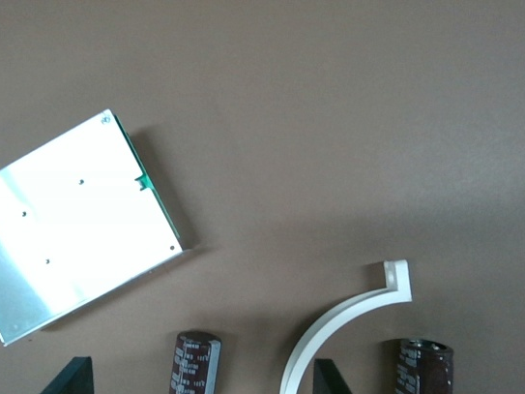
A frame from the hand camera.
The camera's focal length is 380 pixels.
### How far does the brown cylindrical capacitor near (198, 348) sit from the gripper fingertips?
73 mm

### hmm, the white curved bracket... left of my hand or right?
Right

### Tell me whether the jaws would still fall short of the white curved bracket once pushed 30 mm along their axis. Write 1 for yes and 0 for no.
1

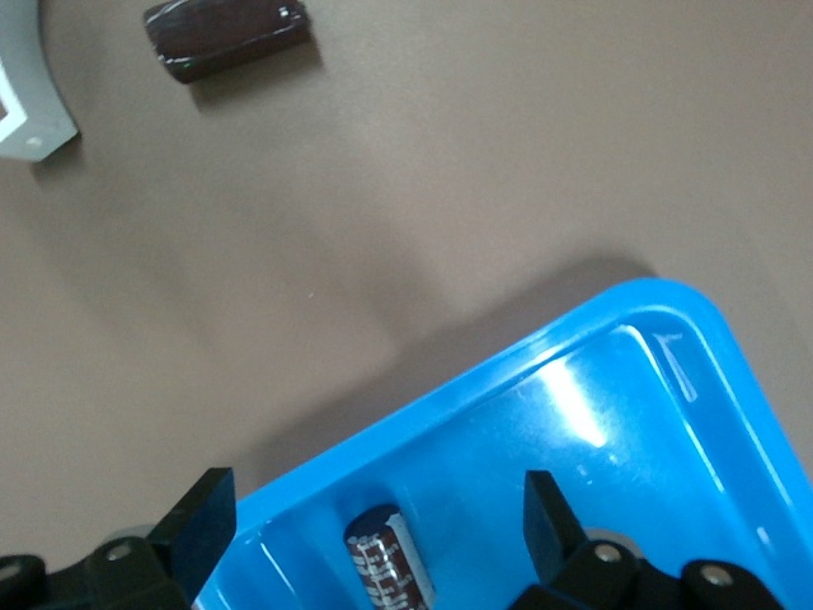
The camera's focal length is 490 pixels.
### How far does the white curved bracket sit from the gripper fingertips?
210 mm

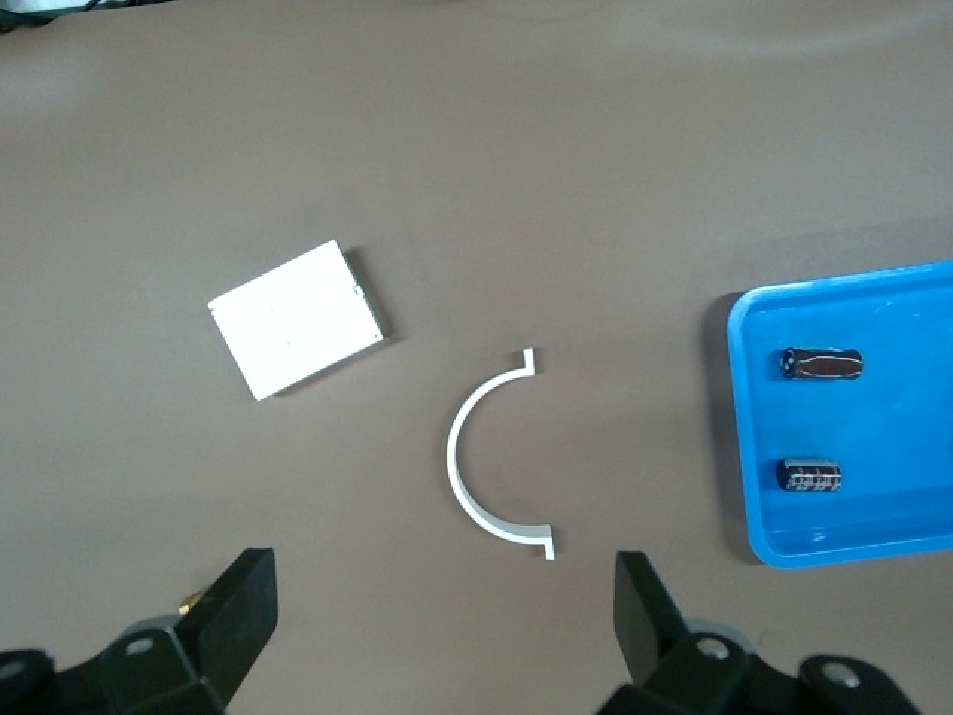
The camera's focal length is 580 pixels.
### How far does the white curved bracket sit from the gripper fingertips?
398 mm

